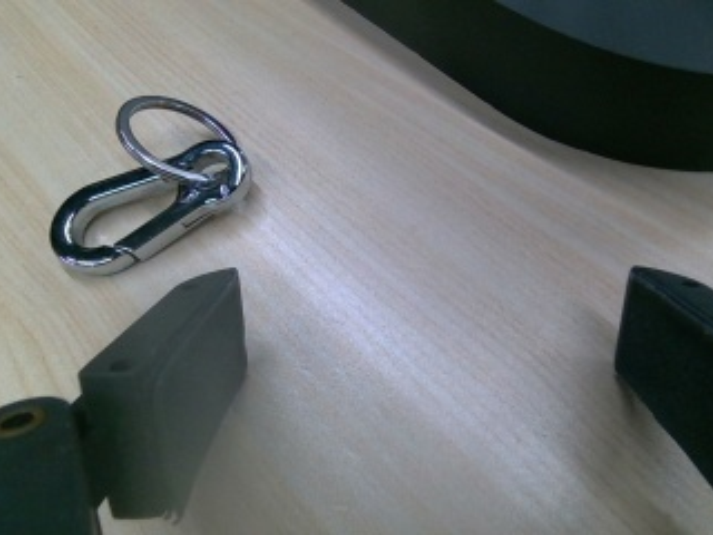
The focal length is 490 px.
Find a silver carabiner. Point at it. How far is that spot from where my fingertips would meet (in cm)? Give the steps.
Where the fingertips would meet: at (427, 295), depth ≈ 11.2 cm
Silver carabiner: at (210, 195), depth ≈ 11.6 cm
Forward = object depth − fingertip depth = 11.6 − 11.2 = 0.4 cm
Right of the fingertips ≈ -5.2 cm
Down from the fingertips ≈ -2.4 cm
Straight-line distance = √(forward² + right² + down²) = √(0.4² + (-5.2)² + (-2.4)²) = 5.7 cm
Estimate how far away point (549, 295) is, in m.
0.11
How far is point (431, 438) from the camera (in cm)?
9.5
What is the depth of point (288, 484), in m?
0.09
